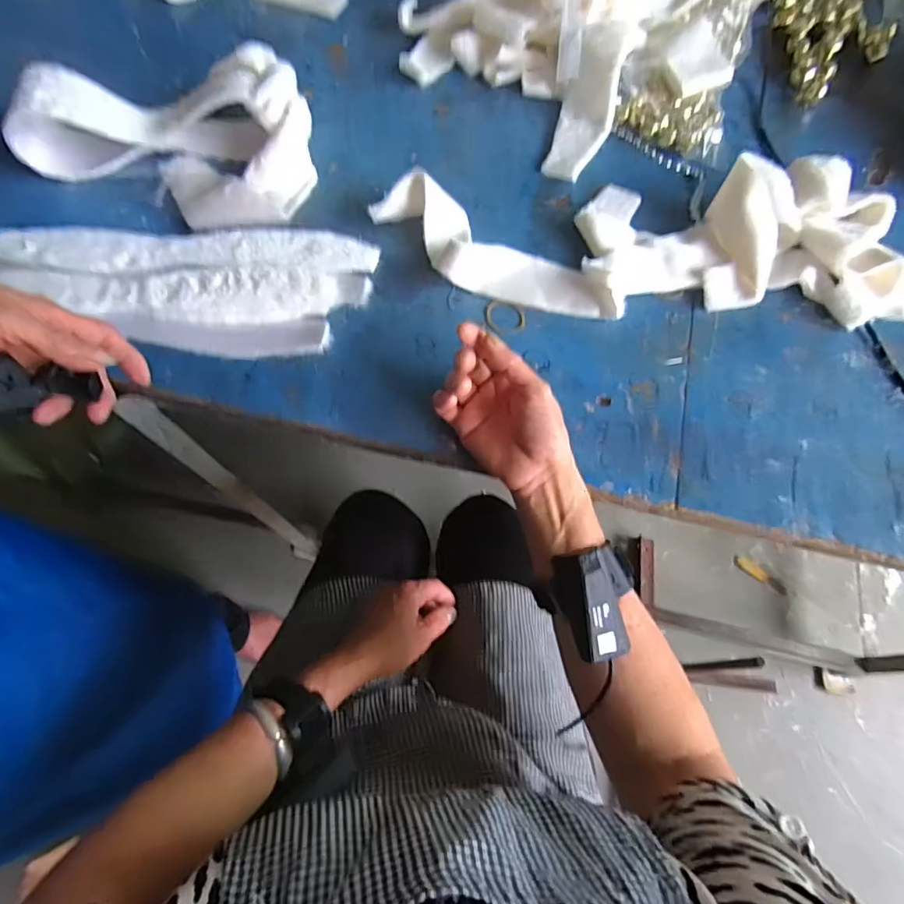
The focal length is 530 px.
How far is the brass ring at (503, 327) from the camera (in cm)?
47.6
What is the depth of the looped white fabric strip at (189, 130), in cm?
52.8
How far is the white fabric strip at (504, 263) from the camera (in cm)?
48.1
